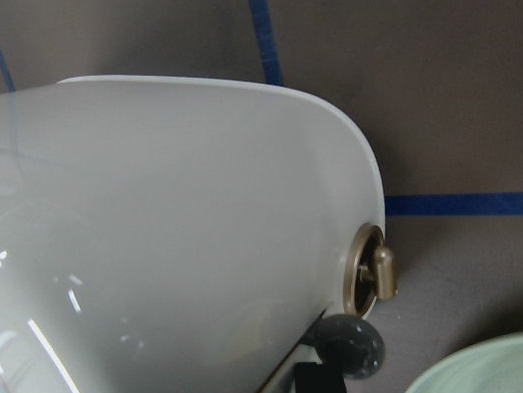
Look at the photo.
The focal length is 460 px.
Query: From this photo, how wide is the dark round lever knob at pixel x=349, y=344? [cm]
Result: That'd be about 2.6 centimeters.
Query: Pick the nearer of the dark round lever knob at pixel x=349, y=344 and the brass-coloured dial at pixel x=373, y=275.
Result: Going with the dark round lever knob.
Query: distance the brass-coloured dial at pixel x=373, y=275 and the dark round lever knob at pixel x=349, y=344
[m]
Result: 0.040 meters or so.
